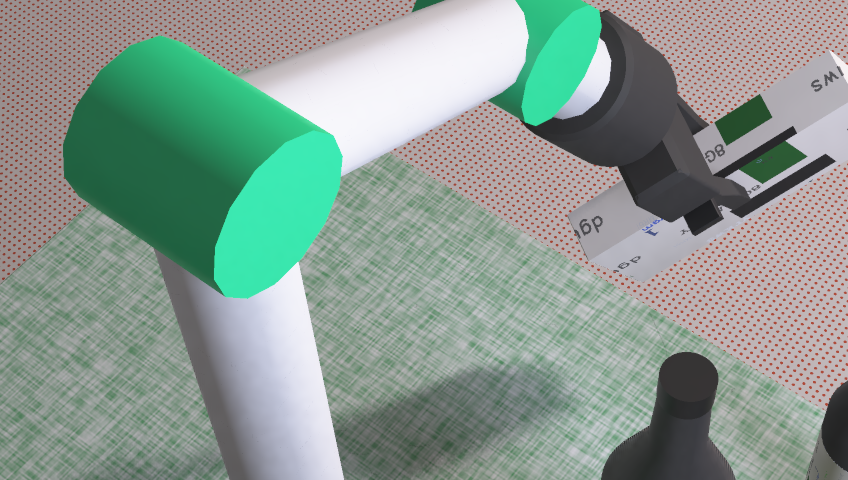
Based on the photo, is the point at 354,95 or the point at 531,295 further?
the point at 531,295

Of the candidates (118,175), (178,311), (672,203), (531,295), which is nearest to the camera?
(118,175)

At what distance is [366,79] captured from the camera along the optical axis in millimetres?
669

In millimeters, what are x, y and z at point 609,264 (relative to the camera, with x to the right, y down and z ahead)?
(118, 16, 1121)

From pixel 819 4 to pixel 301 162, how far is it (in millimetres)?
2052

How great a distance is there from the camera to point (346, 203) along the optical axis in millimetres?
1345

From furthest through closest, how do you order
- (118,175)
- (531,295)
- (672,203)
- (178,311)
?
(531,295), (672,203), (178,311), (118,175)

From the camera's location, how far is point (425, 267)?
1.307 meters

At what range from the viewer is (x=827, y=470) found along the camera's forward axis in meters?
1.082

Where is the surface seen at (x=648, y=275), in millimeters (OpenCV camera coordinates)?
(149, 24, 1165)

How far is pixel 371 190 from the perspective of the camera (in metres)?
1.352

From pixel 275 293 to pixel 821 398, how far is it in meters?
1.588

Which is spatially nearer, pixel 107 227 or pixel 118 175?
pixel 118 175

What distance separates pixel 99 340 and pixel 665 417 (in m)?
0.517

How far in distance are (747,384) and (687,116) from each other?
0.834ft

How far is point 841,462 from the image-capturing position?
1.063 metres

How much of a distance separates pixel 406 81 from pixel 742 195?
42.8 centimetres

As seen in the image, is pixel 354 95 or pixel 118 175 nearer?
pixel 118 175

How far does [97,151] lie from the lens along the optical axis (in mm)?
584

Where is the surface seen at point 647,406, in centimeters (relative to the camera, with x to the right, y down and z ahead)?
(15.6, 11.7, 123.0)

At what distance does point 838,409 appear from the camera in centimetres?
105.1

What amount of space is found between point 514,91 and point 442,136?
156.0 cm

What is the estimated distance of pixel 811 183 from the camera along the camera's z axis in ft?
7.615
